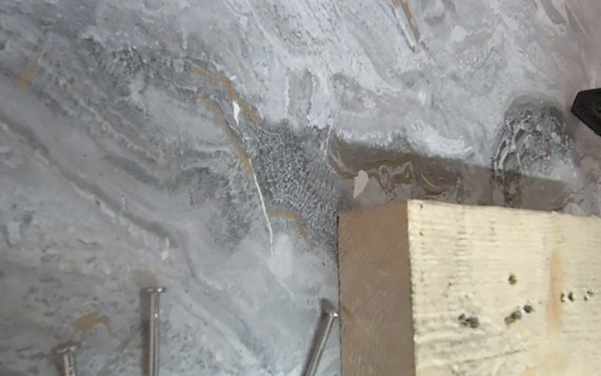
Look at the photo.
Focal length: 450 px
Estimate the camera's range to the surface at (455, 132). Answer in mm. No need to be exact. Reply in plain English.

233 mm.

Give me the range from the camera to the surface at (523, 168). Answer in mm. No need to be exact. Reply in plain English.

Its depth is about 267 mm.

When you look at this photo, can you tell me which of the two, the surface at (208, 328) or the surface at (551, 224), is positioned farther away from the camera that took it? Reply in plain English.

The surface at (551, 224) is the farther one.

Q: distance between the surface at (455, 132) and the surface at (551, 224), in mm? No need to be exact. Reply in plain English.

Approximately 64 mm.

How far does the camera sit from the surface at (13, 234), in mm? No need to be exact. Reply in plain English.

Estimated at 121 mm.

